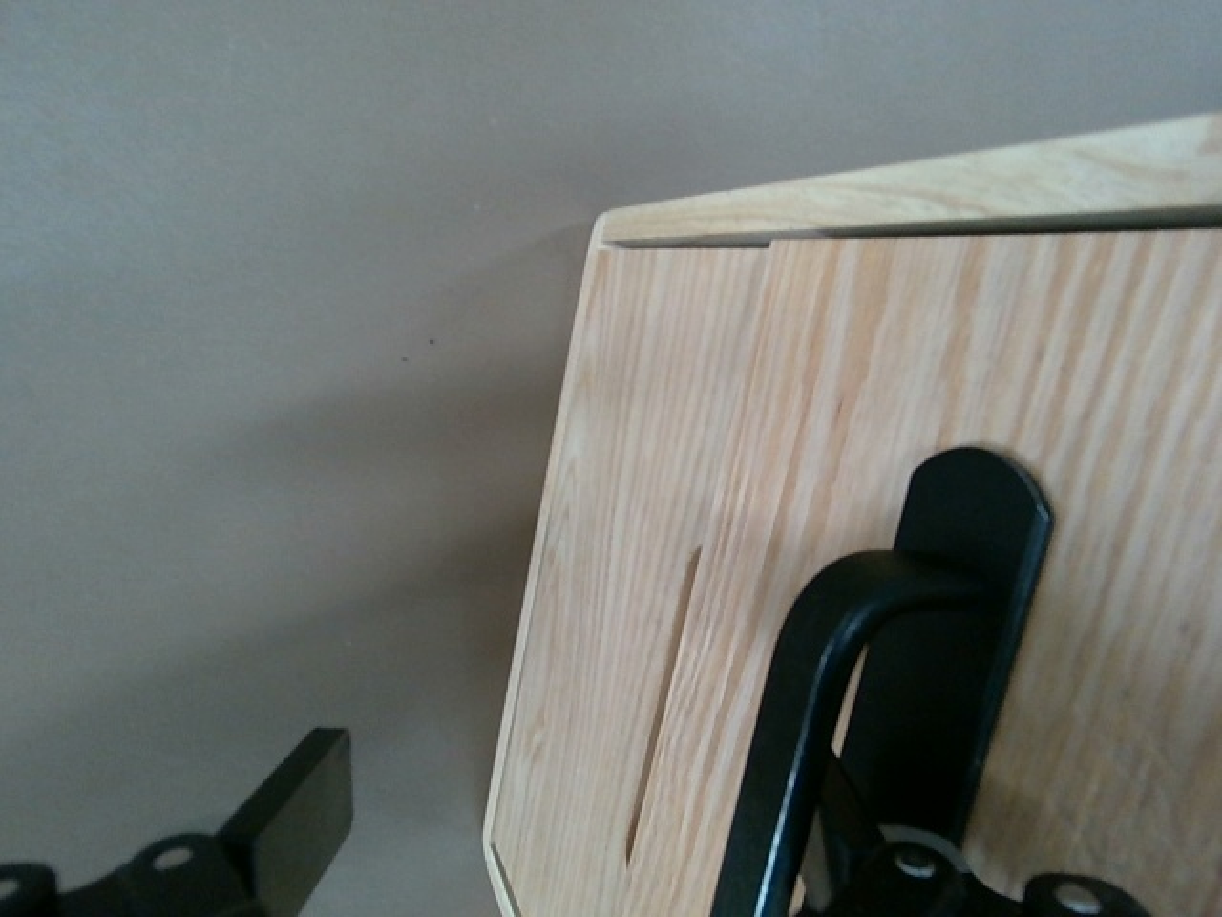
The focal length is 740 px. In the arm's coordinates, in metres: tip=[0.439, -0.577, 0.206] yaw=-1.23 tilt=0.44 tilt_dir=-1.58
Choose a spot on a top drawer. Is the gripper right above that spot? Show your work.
Top drawer: pixel (1068, 423)
Where the gripper would land: (410, 467)
Error right in the image: about 0.074 m
Error up in the image: about 0.068 m
Image right, in the arm's axes = (cos(yaw), sin(yaw)) = (cos(-1.23), sin(-1.23)) = (0.334, -0.942)
Image up, in the arm's axes = (-sin(yaw), cos(yaw)) = (0.942, 0.334)
Move = error right * image right + error up * image up = 0.074 * (0.334, -0.942) + 0.068 * (0.942, 0.334) = (0.089, -0.047) m
New position = tip + move = (0.439, -0.577) + (0.089, -0.047) = (0.528, -0.624) m
Distance to move = sqrt(0.089^2 + (-0.047)^2) = 0.101 m
Lined up (within 0.02 m)? 0.101 >= 0.02, so no
